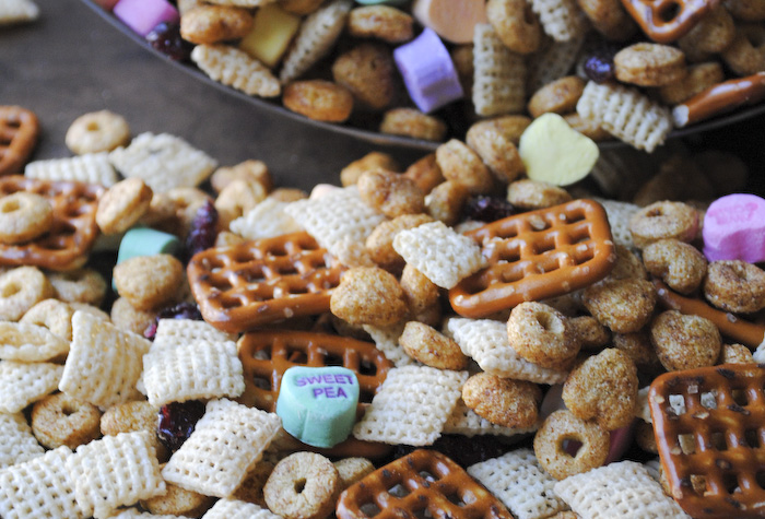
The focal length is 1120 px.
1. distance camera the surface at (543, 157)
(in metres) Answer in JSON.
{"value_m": 0.236}
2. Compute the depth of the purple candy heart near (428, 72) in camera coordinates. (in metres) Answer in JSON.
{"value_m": 0.240}
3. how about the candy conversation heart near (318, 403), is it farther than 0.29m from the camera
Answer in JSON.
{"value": false}
